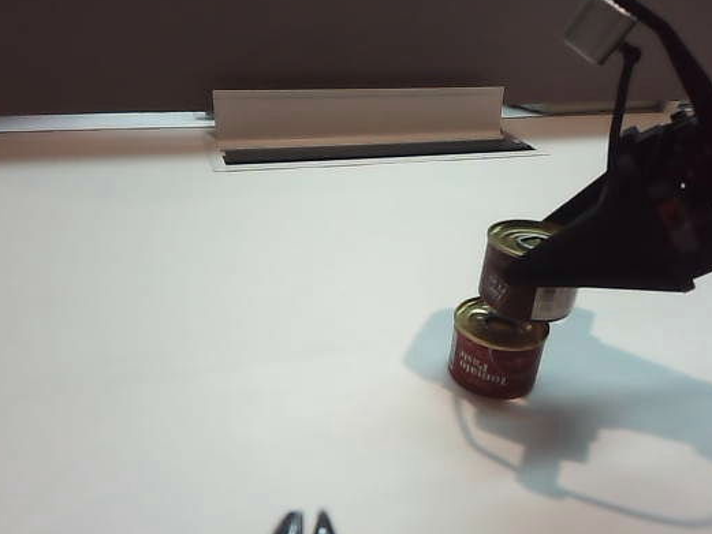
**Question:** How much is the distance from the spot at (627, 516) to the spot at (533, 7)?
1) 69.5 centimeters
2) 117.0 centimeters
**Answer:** 1

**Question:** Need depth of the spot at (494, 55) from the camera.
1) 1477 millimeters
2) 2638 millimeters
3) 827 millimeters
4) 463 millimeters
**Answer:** 3

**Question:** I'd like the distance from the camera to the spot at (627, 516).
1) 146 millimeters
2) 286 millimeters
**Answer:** 2

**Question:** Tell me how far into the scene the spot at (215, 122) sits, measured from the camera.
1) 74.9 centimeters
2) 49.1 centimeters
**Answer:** 1

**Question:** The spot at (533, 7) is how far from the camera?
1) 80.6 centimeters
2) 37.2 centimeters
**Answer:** 1

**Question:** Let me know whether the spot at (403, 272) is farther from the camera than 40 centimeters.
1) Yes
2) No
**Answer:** 1

